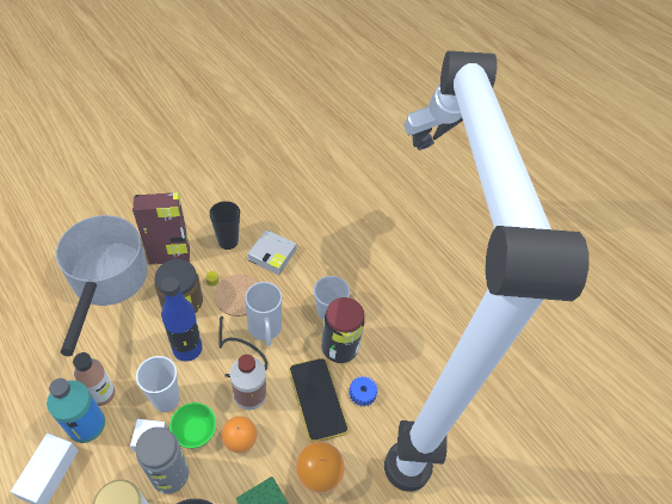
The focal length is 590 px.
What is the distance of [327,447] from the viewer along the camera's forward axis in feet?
3.294

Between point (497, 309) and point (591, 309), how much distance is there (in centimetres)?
82.8

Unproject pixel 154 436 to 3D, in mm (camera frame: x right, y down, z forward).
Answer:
(-284, 288, 907)

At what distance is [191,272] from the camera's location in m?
1.158

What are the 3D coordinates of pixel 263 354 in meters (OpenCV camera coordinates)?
(-0.146, 0.202, 1.169)

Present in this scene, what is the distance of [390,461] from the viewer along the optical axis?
103.5 centimetres

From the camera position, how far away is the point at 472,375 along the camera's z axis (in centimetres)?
68.0

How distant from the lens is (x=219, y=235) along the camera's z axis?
50.32 inches

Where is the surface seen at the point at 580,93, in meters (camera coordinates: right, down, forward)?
(0.686, -0.446, 1.737)

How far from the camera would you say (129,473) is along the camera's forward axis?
1.016 m

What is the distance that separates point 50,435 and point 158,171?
0.689 meters

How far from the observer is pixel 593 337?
1259 mm

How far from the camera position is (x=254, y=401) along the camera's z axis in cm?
107.9

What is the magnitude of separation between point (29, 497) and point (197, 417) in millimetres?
301

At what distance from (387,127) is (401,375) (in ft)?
2.349

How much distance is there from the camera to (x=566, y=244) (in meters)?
0.509
